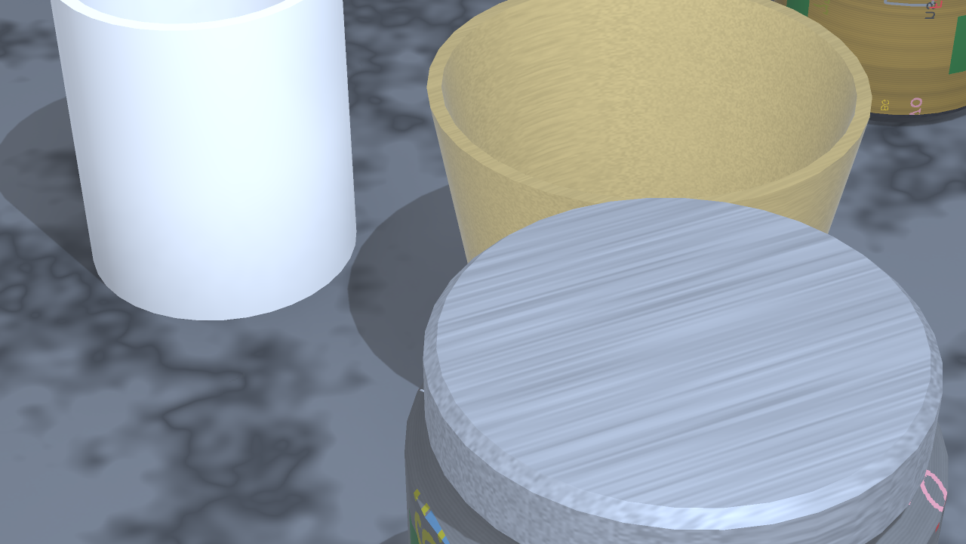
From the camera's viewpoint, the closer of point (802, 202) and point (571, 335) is point (571, 335).
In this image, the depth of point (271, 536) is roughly 39 centimeters.
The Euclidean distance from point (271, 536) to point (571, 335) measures 13 centimeters.
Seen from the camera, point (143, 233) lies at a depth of 43 centimeters.
